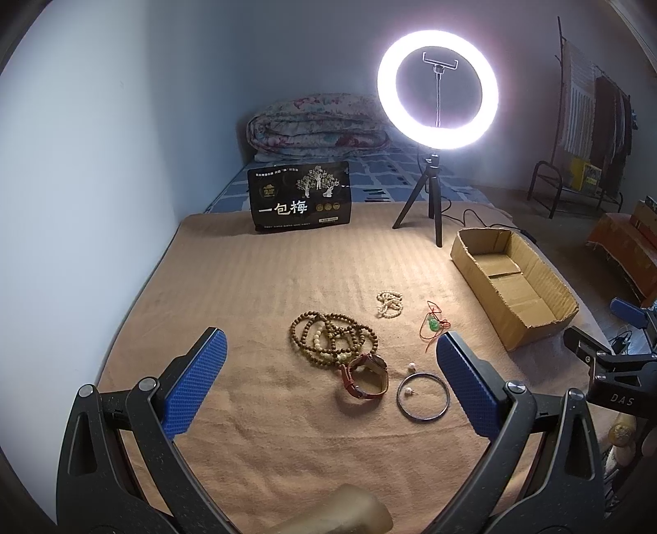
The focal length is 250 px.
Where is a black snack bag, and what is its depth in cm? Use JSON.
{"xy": [308, 195], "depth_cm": 56.9}
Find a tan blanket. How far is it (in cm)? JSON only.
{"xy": [277, 434], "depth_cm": 23.8}
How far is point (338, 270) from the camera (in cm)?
47.5
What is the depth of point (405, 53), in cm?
34.7
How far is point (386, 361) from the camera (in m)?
0.315
